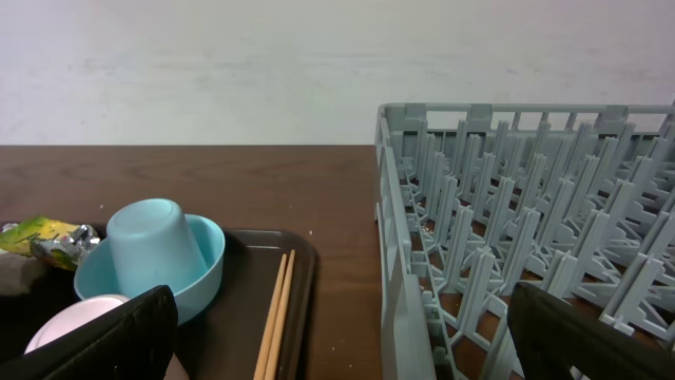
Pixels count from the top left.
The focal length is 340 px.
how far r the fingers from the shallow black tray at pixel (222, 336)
I estimate 8.8 in.
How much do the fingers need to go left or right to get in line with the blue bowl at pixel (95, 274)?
My estimate is 8.0 in left.
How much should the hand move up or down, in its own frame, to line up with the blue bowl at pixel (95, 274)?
Shift 4.5 in down.
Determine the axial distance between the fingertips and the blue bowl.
Around 6.2 in to go.
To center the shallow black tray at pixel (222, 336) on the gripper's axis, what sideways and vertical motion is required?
You'd move 3.7 in left and 6.1 in down.
